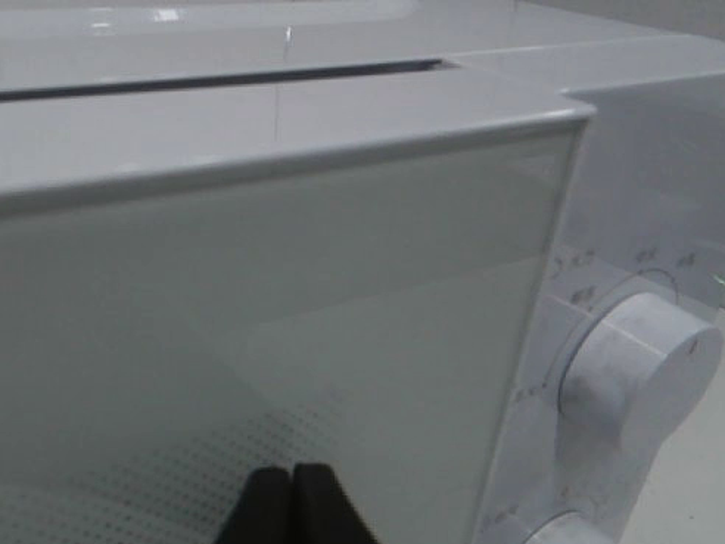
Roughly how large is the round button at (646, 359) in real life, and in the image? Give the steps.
Actual size: about 3.6 cm
Edge pixels: (603, 436), (676, 307)
Apparent size = sqrt((676 - 603)^2 + (436 - 307)^2) = 148 px
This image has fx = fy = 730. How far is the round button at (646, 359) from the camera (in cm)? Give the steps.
Depth = focal length * actual size / apparent size = 730 * 3.6 / 148 = 17.8 cm
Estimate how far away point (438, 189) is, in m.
0.115
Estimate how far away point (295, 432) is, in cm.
12.3
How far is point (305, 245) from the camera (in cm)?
10.6
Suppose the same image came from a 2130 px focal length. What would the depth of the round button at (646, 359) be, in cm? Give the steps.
Depth = focal length * actual size / apparent size = 2130 * 3.6 / 148 = 51.8 cm
